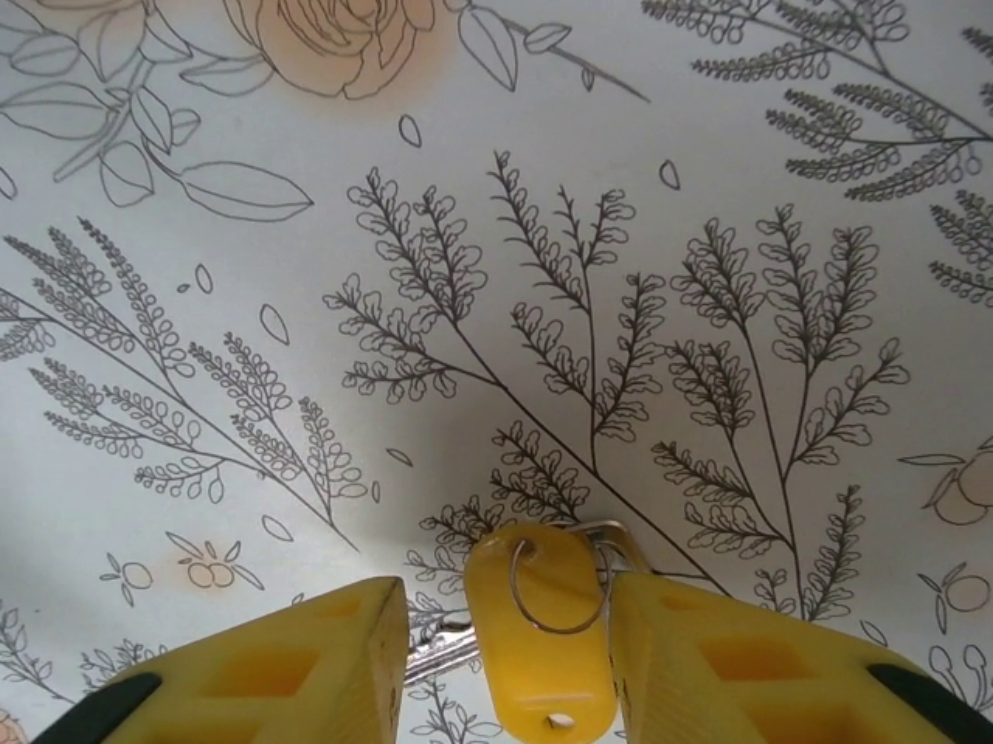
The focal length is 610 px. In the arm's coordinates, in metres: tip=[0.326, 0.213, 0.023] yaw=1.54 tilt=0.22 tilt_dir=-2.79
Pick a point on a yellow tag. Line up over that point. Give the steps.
Yellow tag: at (550, 681)
Going straight down, the gripper lands at: (511, 579)
Error right in the image ≈ 0.007 m
Error up in the image ≈ -0.020 m
Image right, in the arm's axes = (cos(yaw), sin(yaw)) = (cos(1.54), sin(1.54)) = (0.031, 1.000)
Image up, in the arm's axes = (-sin(yaw), cos(yaw)) = (-1.000, 0.031)
Move = error right · image right + error up · image up = 0.007 · (0.031, 1.000) + (-0.020) · (-1.000, 0.031) = (0.020, 0.006) m
New position = tip + move = (0.326, 0.213) + (0.020, 0.006) = (0.346, 0.219) m
Length of the move = √(0.020² + 0.006²) = 0.021 m
Already lined up (within 0.02 m)? 0.021 ≥ 0.02, so no
